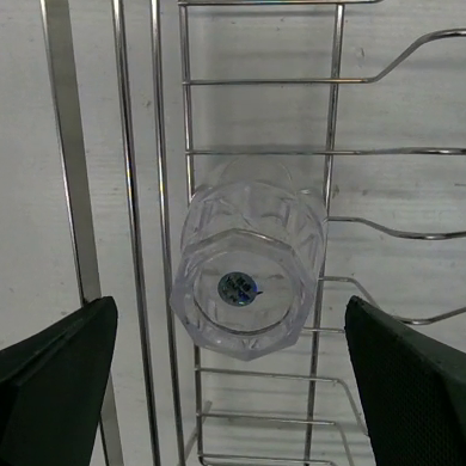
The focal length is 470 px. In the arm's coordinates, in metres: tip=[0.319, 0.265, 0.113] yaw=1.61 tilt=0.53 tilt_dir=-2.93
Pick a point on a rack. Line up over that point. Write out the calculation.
Rack: at (339, 464)
Spot straight below the gripper: (228, 293)
Gap right in the image ~ 0.061 m
Gap up in the image ~ -0.178 m
Image right, in the arm's axes = (cos(yaw), sin(yaw)) = (cos(1.61), sin(1.61)) = (-0.039, 0.999)
Image up, in the arm's axes = (-sin(yaw), cos(yaw)) = (-0.999, -0.039)
Move = gap right * image right + gap up * image up = 0.061 * (-0.039, 0.999) + (-0.178) * (-0.999, -0.039) = (0.175, 0.068) m
Goal = tip + move = (0.319, 0.265) + (0.175, 0.068) = (0.494, 0.333) m
Distance to move = sqrt(0.175**2 + 0.068**2) = 0.188 m
Lined up before moving (within 0.02 m)? 0.188 >= 0.02, so no
